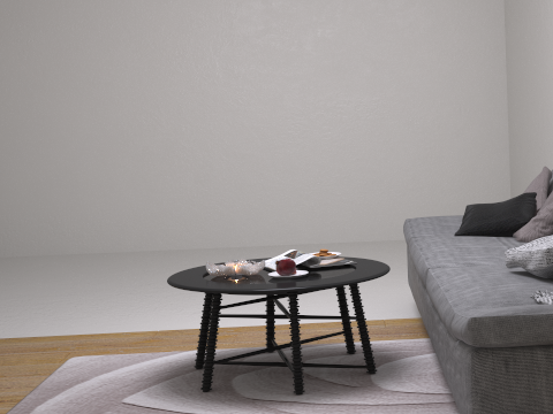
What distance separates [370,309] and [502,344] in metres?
2.99

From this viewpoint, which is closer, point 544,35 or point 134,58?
point 544,35

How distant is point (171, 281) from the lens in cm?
435

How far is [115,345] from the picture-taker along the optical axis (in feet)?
17.4

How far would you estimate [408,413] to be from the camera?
3.74 metres

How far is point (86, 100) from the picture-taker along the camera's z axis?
9267 millimetres

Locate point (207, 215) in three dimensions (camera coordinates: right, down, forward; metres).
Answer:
(-0.60, 0.07, 9.29)

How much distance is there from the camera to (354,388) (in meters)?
4.14

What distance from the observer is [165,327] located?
5774 millimetres

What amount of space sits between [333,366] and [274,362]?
0.88 ft

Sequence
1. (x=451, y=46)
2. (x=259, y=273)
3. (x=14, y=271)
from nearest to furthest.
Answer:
(x=259, y=273) → (x=14, y=271) → (x=451, y=46)

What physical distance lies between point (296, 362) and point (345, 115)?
5250mm

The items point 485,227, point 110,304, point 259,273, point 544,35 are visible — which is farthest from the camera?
point 544,35

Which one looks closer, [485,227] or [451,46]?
[485,227]

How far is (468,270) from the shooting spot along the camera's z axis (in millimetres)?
4157

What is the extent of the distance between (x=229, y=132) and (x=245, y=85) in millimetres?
444

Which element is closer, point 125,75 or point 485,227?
point 485,227

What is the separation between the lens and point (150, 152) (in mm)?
9274

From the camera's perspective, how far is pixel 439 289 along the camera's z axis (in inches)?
155

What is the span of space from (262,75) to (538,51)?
2688 millimetres

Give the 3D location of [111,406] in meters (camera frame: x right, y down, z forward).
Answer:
(-0.62, 0.76, 4.13)

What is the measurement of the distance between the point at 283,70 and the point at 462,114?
1.65 meters

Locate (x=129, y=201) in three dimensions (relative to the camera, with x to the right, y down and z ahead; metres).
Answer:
(-1.28, -0.06, 9.32)
